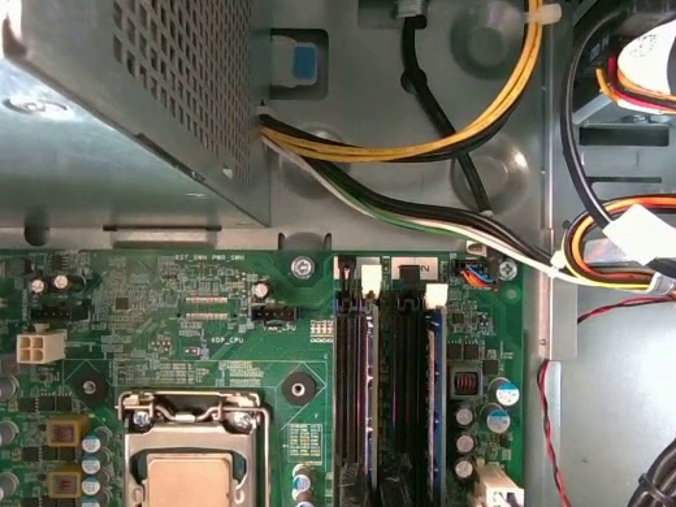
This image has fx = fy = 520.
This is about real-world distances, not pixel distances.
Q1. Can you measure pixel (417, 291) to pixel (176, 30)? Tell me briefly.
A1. Estimated: 0.112 meters.

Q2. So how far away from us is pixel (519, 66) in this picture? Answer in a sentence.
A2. The depth is 0.143 meters.

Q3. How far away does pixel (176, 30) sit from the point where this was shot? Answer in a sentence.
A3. That's 0.087 meters.

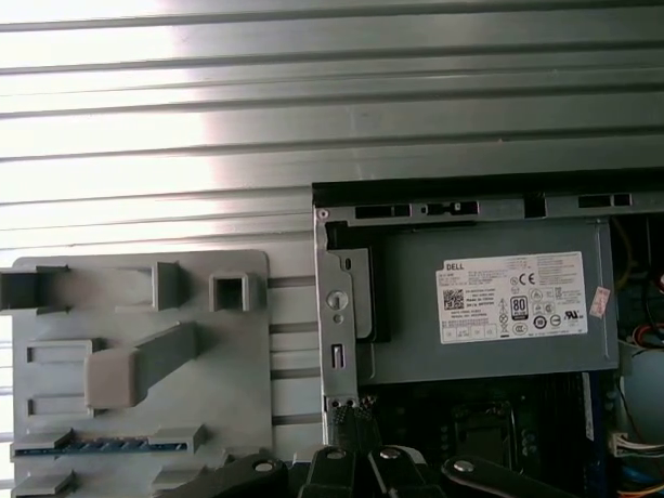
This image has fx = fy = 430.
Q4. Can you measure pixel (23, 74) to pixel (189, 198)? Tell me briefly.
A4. Estimated: 0.186 meters.

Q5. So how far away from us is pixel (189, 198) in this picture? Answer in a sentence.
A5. The depth is 0.375 meters.

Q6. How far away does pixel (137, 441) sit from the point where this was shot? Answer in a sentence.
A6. That's 0.349 meters.

